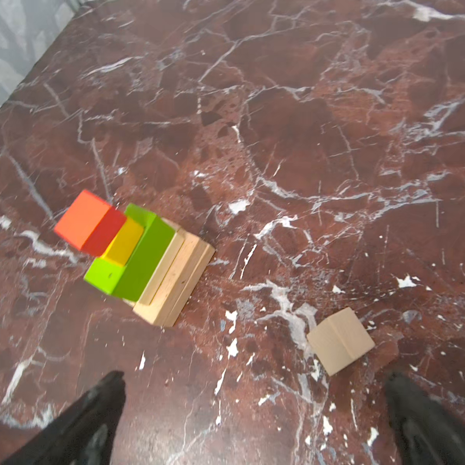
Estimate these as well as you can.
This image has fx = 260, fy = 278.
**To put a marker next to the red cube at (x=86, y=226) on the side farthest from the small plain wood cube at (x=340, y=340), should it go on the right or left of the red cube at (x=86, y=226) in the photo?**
left

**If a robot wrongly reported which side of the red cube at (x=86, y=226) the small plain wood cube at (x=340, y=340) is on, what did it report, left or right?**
left

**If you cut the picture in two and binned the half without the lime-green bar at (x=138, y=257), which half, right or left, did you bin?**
right

